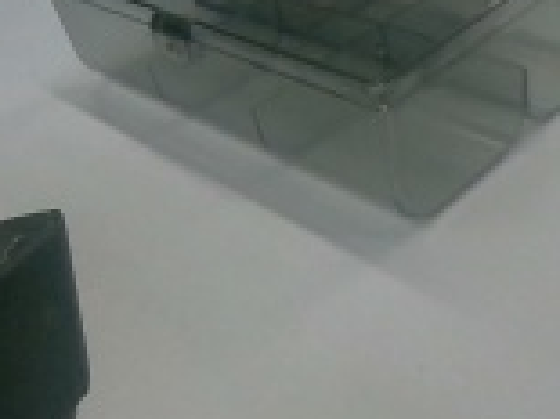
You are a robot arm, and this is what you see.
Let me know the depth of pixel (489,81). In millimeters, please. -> I'd say 221 mm.
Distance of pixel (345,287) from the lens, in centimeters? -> Somewhere near 21.6 cm.
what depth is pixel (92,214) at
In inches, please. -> It's 10.7 in away.
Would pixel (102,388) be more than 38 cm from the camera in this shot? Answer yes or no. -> No.
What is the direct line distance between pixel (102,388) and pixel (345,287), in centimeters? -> It's about 6.7 cm.
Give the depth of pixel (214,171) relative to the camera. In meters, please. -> Maybe 0.276 m.
